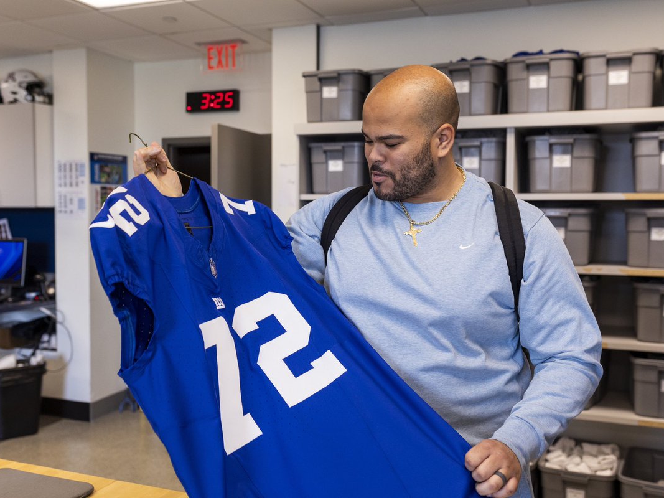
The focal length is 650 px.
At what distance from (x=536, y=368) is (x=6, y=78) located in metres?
4.98

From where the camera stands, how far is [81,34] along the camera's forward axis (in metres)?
4.48

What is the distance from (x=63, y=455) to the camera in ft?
14.1

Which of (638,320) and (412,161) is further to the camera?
(638,320)

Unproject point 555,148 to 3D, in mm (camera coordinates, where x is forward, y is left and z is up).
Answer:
(3109, -1081, 486)

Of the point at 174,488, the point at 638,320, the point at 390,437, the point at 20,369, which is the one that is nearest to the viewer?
the point at 390,437

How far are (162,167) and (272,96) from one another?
2.72m

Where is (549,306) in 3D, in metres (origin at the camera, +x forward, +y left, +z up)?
(1.38, -0.47, -0.12)

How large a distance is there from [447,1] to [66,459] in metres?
3.65

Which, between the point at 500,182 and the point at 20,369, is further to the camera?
the point at 20,369

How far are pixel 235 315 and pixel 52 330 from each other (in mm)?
4239

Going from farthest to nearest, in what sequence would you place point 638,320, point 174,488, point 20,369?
point 20,369
point 174,488
point 638,320

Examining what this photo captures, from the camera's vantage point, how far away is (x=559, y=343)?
1.37m

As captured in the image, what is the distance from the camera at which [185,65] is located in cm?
521

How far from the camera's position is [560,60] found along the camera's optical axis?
305 centimetres

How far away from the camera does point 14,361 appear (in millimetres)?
4659

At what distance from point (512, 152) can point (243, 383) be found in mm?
2214

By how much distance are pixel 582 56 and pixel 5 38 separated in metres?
3.88

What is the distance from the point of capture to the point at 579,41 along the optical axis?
3.48 meters

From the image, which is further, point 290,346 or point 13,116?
point 13,116

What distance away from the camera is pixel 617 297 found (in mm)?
3457

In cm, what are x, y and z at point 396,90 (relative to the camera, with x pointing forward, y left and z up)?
(146, -15, 36)

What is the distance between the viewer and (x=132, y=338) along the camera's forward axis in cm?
114
